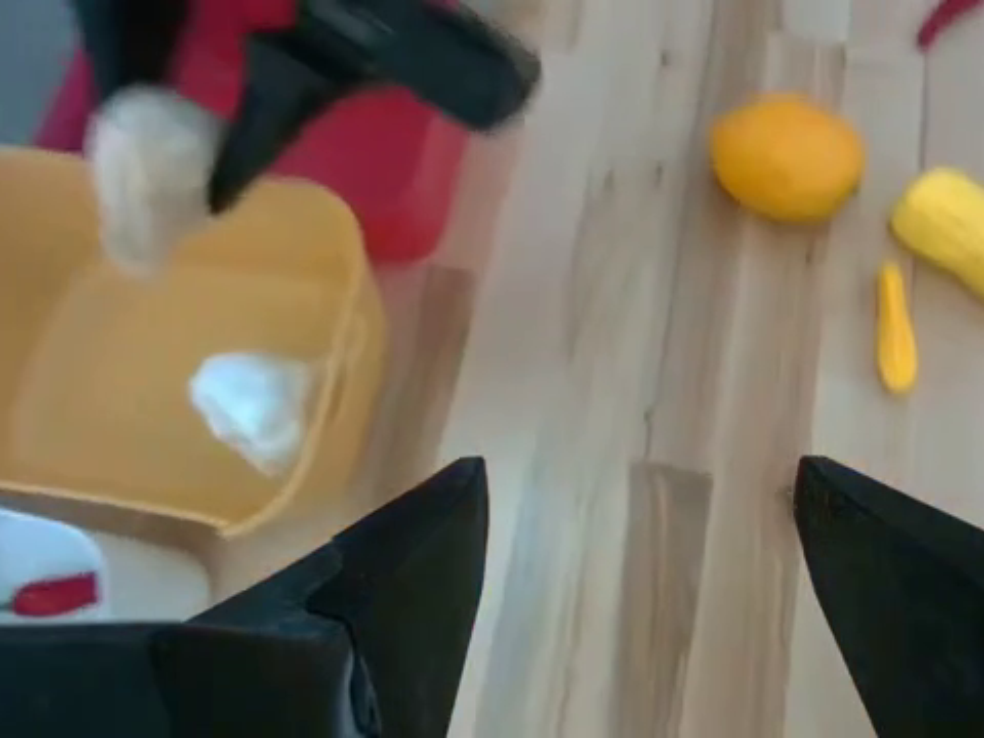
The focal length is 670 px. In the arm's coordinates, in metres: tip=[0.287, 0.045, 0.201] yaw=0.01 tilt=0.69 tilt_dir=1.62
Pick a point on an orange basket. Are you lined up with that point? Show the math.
Orange basket: pixel (66, 347)
Spot straight below the gripper: (618, 569)
Offset right in the image ≈ -0.283 m
Offset up in the image ≈ 0.111 m
Image right, in the arm's axes = (cos(yaw), sin(yaw)) = (cos(0.01), sin(0.01)) = (1.000, 0.010)
Image up, in the arm's axes = (-sin(yaw), cos(yaw)) = (-0.010, 1.000)
Move = offset right * image right + offset up * image up = -0.283 * (1.000, 0.010) + 0.111 * (-0.010, 1.000) = (-0.284, 0.108) m
New position = tip + move = (0.287, 0.045) + (-0.284, 0.108) = (0.003, 0.153) m
Length of the move = sqrt((-0.284)^2 + 0.108^2) = 0.304 m
Lined up (within 0.02 m)? 0.304 >= 0.02, so no
